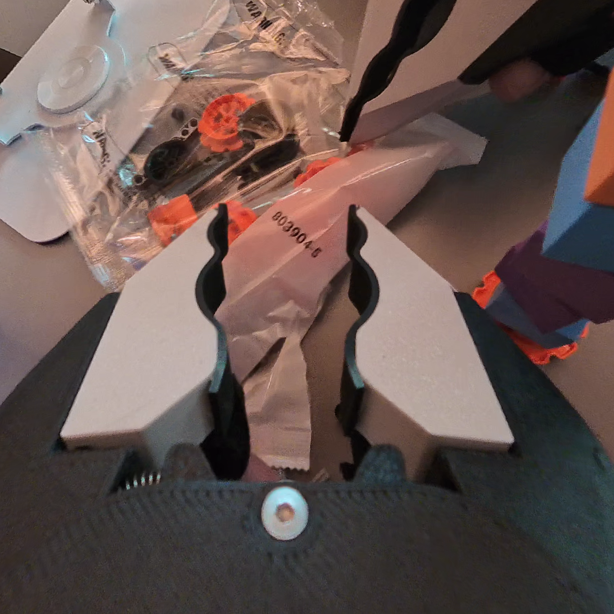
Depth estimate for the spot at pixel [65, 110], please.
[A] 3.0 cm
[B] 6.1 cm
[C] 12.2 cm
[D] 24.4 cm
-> D
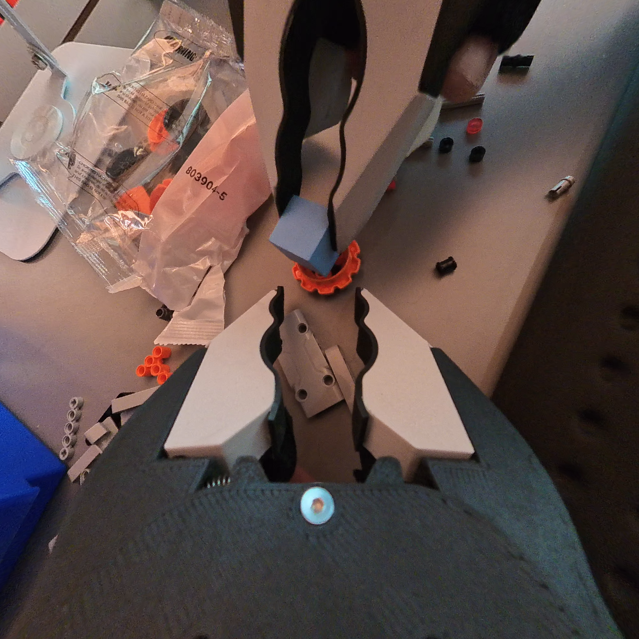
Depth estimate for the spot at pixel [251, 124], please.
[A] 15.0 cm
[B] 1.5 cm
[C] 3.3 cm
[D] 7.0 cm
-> A
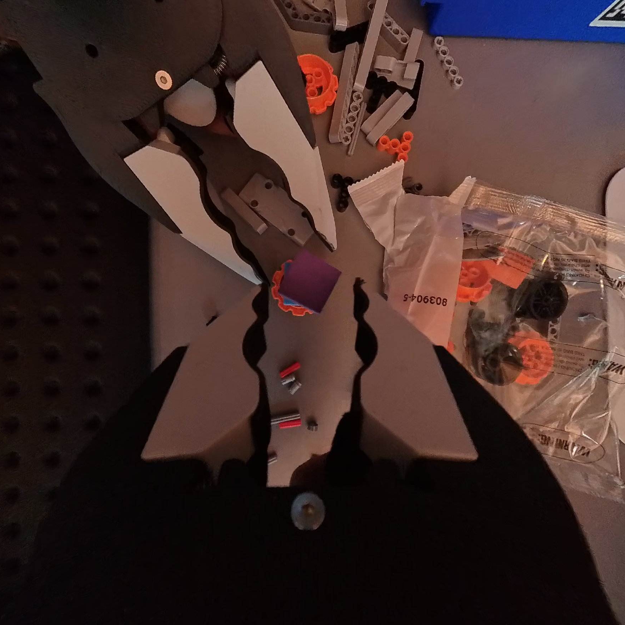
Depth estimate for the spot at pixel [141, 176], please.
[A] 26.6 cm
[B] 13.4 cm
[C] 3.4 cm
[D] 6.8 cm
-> B
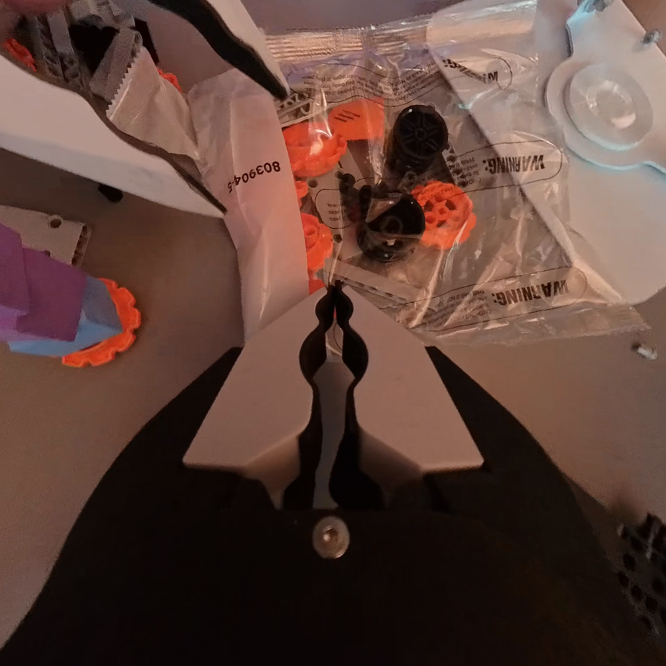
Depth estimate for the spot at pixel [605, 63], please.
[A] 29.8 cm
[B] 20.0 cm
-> B
